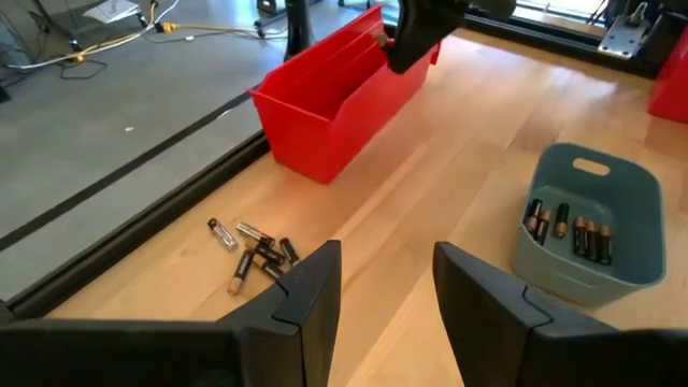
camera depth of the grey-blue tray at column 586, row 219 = 0.36 m
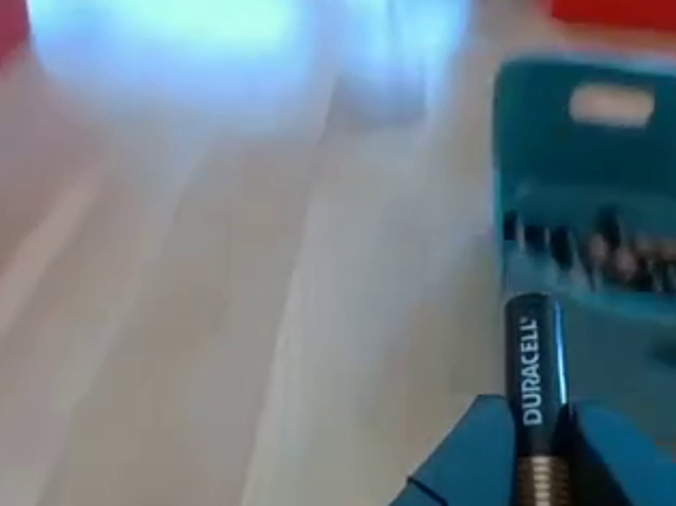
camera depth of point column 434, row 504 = 0.07 m
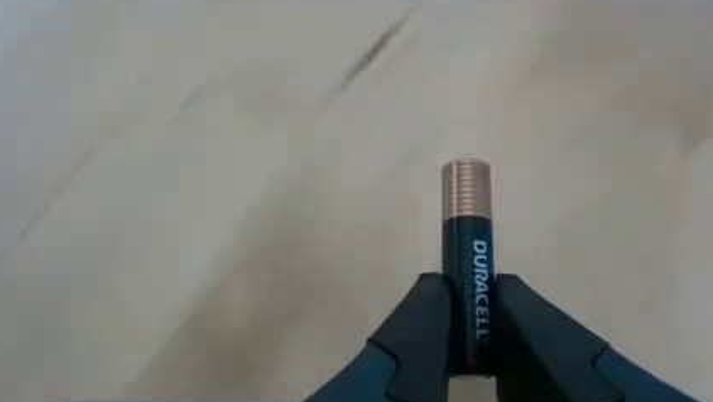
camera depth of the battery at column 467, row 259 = 0.10 m
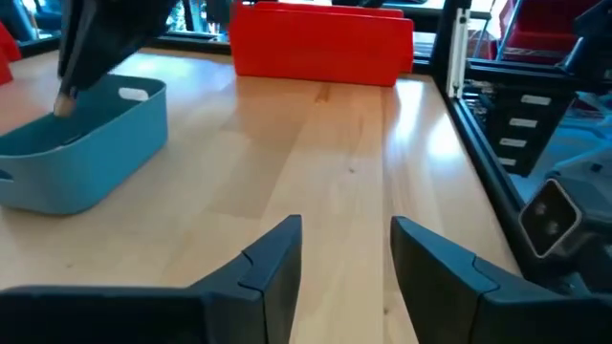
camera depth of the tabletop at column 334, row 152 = 0.33 m
